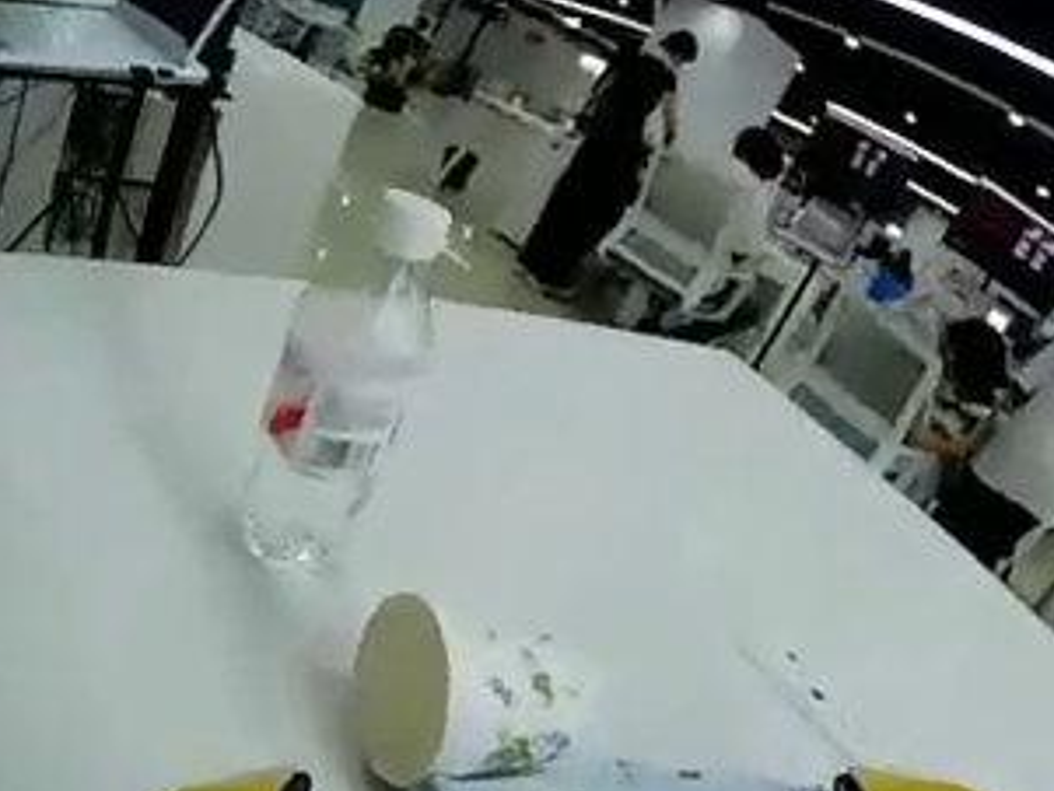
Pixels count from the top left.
the laptop near [148, 29]/the bottle closer to camera = bottle
the paper cup length (cm) = 8.7
straight-line distance the paper cup near [460, 701] to the bottle near [358, 344] (cm) = 14.0
